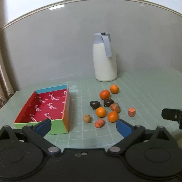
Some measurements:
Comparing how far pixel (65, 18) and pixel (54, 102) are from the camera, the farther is pixel (65, 18).
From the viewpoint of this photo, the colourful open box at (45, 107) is sixteen inches away.
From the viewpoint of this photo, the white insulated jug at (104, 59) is twenty inches away.
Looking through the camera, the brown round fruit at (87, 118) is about twelve inches away.
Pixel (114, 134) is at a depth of ten inches.
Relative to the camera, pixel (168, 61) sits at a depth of twenty-seven inches.
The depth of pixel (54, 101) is seventeen inches.
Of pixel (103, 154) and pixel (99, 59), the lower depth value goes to pixel (103, 154).
